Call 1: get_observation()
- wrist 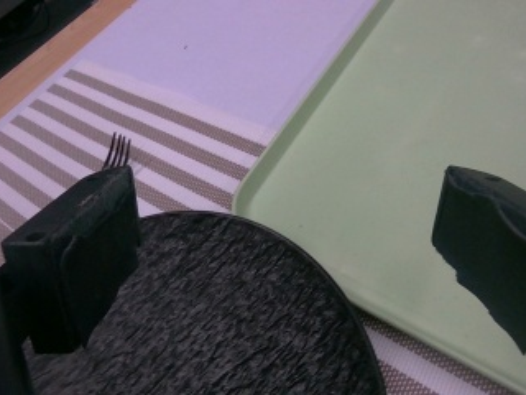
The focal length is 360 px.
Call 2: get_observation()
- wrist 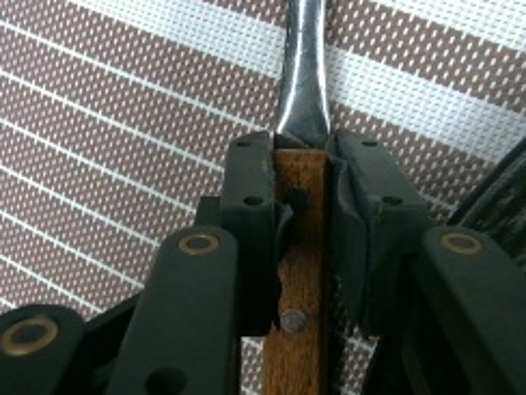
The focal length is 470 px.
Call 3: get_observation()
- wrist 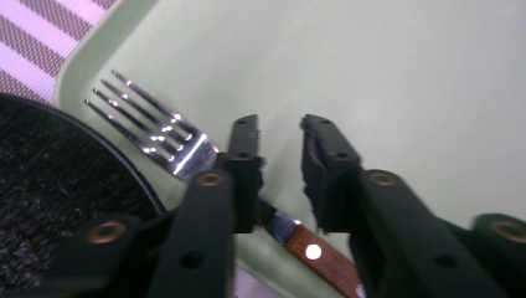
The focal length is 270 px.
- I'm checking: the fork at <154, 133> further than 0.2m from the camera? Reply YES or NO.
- NO
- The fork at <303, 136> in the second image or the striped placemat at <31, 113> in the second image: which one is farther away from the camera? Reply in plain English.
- For the fork at <303, 136> in the second image versus the striped placemat at <31, 113> in the second image, the deeper object is the striped placemat.
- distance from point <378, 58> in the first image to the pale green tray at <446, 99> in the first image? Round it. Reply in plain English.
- Straight-line distance, point <378, 58> in the first image to the pale green tray at <446, 99> in the first image: 0.07m.
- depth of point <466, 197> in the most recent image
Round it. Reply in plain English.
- From the lens, point <466, 197> in the most recent image is about 0.13m away.
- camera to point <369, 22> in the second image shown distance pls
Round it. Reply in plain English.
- In camera coordinates, point <369, 22> in the second image shown has a depth of 0.10m.
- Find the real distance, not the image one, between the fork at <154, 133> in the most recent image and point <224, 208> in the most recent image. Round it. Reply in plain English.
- A string stretched from the fork at <154, 133> in the most recent image to point <224, 208> in the most recent image would measure 0.08m.
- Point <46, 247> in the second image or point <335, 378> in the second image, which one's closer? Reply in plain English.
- Looking at point <335, 378> in the second image and point <46, 247> in the second image, the camera sits closer to point <335, 378> in the second image.
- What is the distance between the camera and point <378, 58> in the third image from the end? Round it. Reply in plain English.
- The camera is separated from point <378, 58> in the third image from the end by 0.28m.
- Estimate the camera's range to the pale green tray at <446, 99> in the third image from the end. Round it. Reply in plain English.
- The depth of the pale green tray at <446, 99> in the third image from the end is 0.25m.
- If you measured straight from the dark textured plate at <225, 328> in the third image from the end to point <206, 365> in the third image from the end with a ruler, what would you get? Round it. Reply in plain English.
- A string stretched from the dark textured plate at <225, 328> in the third image from the end to point <206, 365> in the third image from the end would measure 0.02m.
